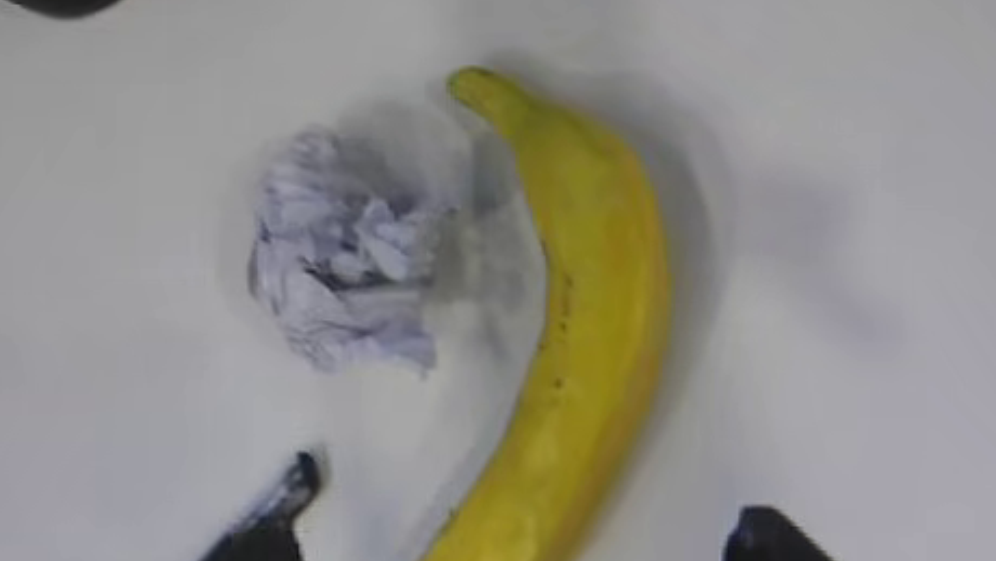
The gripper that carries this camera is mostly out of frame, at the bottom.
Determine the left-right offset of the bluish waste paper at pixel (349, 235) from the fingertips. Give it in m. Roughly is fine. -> Left 0.04 m.
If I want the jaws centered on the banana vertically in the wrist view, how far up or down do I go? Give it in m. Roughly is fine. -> Down 0.10 m.
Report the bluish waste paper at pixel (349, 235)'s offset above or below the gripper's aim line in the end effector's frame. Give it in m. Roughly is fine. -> Down 0.03 m.
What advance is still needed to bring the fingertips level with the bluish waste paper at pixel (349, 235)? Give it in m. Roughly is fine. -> Approximately 0.19 m.
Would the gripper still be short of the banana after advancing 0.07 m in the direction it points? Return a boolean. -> True
